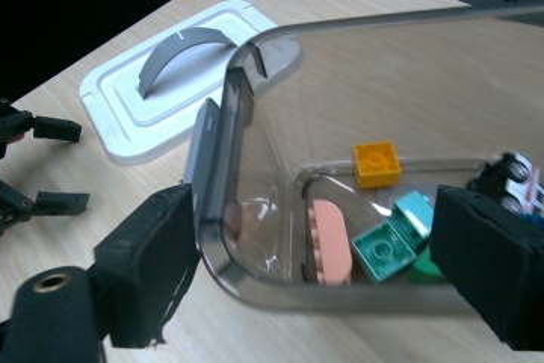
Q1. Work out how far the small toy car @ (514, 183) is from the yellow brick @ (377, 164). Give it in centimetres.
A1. 9.4

